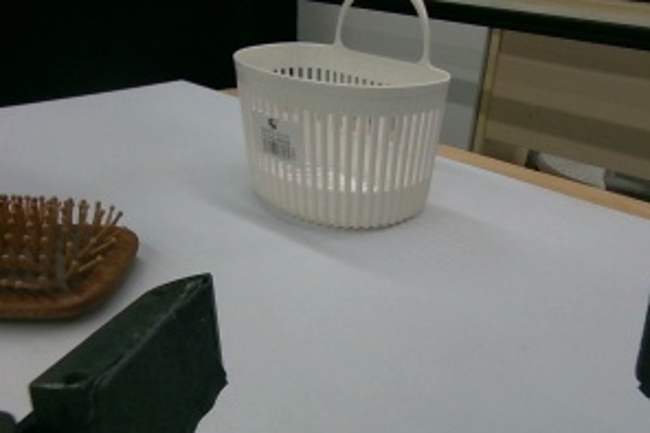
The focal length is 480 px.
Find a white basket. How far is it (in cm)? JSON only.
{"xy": [341, 104], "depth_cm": 28.5}
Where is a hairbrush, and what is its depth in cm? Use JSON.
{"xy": [27, 256], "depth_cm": 23.3}
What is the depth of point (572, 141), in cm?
140.7
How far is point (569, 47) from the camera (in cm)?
129.0
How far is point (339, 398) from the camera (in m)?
0.209
